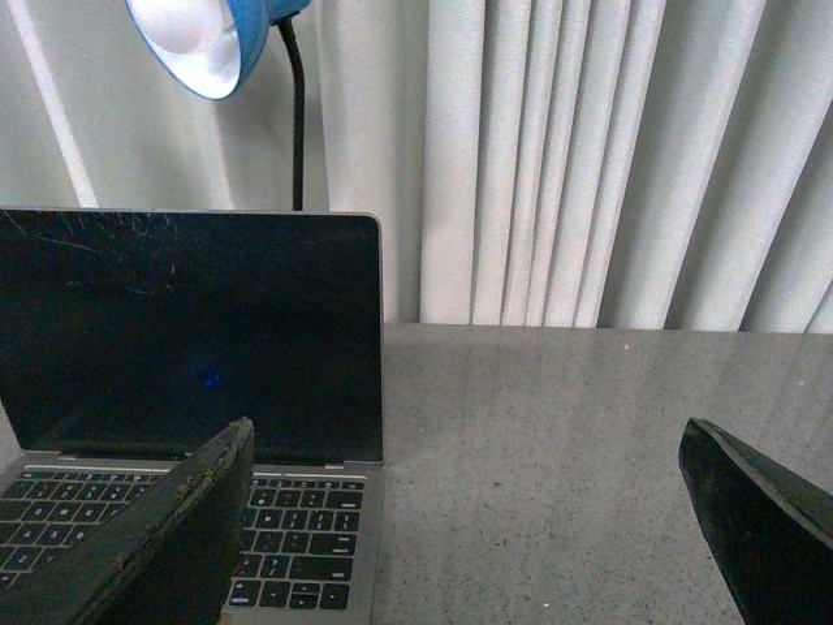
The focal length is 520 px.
### how far is the laptop off the gripper centerline, left or right?
[A] 19.7 cm left [B] 19.7 cm right
A

### What forward distance along the tool axis separates the fingertips from the laptop?
[A] 36.4 cm [B] 15.7 cm [C] 10.3 cm [D] 23.9 cm
D

